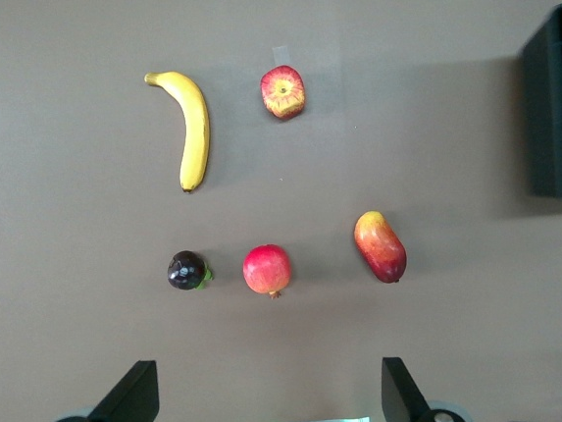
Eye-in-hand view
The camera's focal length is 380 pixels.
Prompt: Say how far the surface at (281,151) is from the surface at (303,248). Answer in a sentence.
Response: The Euclidean distance from the surface at (281,151) to the surface at (303,248) measures 16.5 centimeters.

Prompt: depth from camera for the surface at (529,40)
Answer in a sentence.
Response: In camera coordinates, the surface at (529,40) has a depth of 56.3 centimeters.

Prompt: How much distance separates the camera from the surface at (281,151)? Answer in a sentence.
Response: From the viewpoint of this photo, the surface at (281,151) is 62.1 centimeters away.

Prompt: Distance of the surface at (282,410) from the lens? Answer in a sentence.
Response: The distance between the lens and the surface at (282,410) is 68.0 centimeters.

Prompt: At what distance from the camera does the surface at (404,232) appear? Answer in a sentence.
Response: From where the picture was taken, the surface at (404,232) is about 63.0 centimeters away.

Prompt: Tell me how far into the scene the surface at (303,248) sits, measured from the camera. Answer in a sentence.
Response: The camera sees the surface at (303,248) at a depth of 64.0 centimeters.

